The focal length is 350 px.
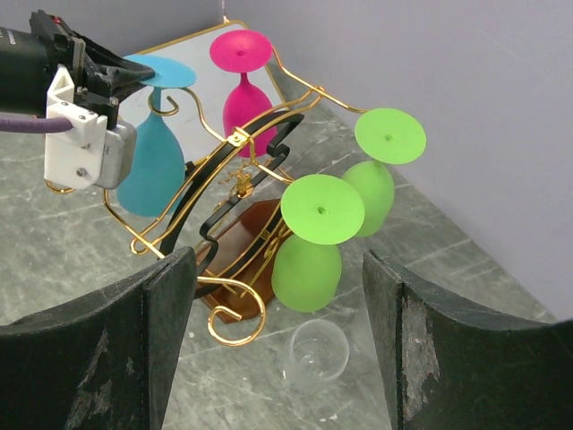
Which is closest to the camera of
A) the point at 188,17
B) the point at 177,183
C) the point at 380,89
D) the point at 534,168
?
the point at 177,183

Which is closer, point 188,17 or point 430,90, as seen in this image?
point 430,90

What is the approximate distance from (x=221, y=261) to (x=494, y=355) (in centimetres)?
52.3

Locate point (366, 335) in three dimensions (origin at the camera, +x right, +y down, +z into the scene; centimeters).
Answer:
(11.1, 18.6, 53.1)

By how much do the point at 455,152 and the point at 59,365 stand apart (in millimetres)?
612

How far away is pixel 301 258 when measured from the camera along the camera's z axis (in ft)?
1.21

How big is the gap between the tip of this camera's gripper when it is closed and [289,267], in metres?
0.24

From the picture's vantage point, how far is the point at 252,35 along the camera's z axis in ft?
1.42

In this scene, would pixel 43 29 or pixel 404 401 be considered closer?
pixel 404 401

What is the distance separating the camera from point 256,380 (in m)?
0.49

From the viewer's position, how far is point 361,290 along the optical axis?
569mm

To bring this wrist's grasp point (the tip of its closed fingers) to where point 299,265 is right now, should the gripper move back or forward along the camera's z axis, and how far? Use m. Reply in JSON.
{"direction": "forward", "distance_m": 0.223}

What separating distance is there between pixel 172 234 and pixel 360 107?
0.50 metres

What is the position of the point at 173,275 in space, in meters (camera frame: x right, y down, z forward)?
(-0.042, 0.022, 0.122)

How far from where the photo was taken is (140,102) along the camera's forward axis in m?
0.59

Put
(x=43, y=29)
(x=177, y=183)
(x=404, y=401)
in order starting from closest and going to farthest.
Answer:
(x=404, y=401)
(x=43, y=29)
(x=177, y=183)

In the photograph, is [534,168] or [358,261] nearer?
[534,168]

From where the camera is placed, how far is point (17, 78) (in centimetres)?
23.0

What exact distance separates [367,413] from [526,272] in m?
0.35

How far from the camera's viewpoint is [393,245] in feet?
2.02

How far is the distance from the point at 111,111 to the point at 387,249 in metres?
0.50

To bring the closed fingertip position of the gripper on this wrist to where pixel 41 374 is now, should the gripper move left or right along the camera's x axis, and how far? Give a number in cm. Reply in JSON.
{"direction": "left", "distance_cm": 4.0}

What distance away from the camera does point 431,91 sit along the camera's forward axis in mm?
553

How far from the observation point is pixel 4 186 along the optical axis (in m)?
0.60

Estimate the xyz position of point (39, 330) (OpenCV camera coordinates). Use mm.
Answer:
(-46, 22, 64)

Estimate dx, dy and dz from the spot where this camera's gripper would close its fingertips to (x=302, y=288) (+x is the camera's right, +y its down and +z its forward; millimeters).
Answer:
(13, 66, 237)

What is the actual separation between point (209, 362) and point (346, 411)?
0.20m
